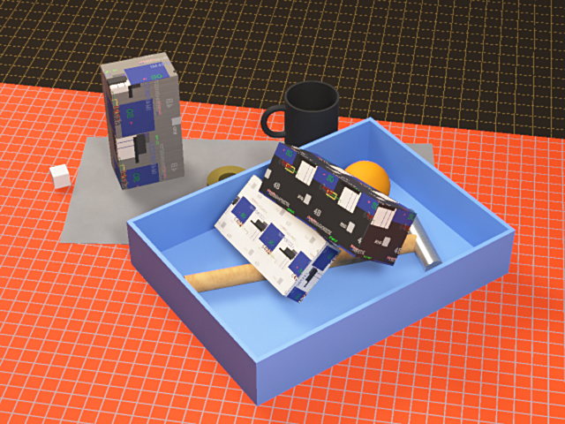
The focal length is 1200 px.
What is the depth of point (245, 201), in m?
1.59
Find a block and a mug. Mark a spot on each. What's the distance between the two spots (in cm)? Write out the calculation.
Block: at (60, 176), depth ≈ 170.8 cm
Mug: at (305, 121), depth ≈ 173.2 cm
Difference across the image ≈ 35.9 cm
Depth difference = 173.2 - 170.8 = 2.4 cm
Straight-line distance = sqrt(difference across the image^2 + depth difference^2) = sqrt(35.9^2 + 2.4^2) = 36.0 cm
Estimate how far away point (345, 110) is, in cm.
336.2
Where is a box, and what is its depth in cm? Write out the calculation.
Pixel: (143, 120)
Edges: (137, 58), (151, 182)
Span in pixels = sqrt((151 - 137)^2 + (182 - 58)^2) = 125 px
Real span ≈ 18.4 cm
Distance = focal length * real span / span in pixels = 1200 * 18.4 / 125 = 176.6 cm
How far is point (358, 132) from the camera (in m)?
1.72
